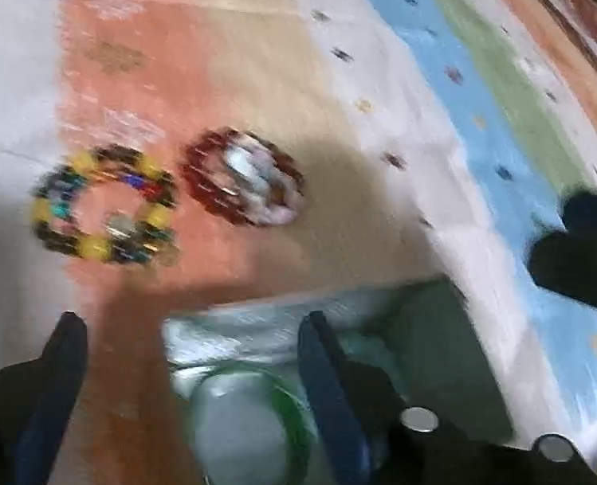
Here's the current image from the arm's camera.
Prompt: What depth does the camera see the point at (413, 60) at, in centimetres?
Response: approximately 44.5 cm

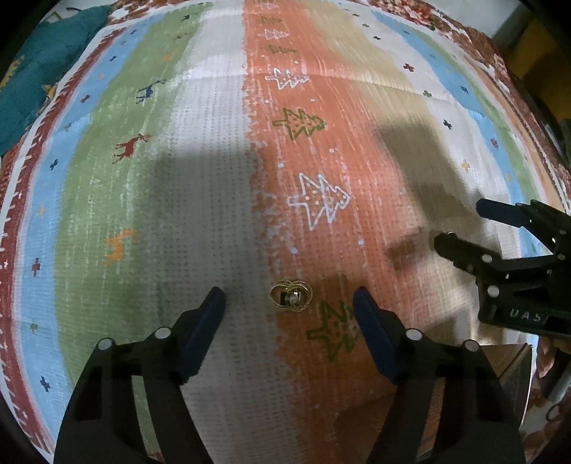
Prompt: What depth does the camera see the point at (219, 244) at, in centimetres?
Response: approximately 12.5 cm

